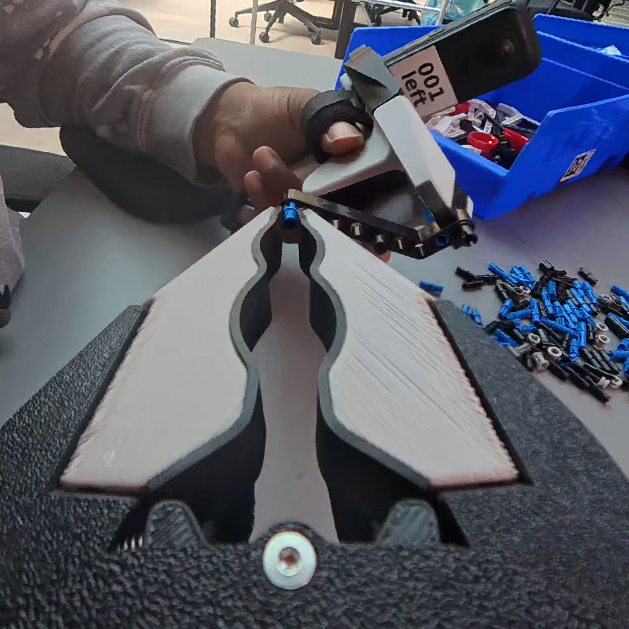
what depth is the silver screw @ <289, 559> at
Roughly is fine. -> 6 cm
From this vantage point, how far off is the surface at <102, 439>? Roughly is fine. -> 7 cm
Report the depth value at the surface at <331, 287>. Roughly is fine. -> 10 cm
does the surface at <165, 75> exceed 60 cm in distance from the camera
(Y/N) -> N
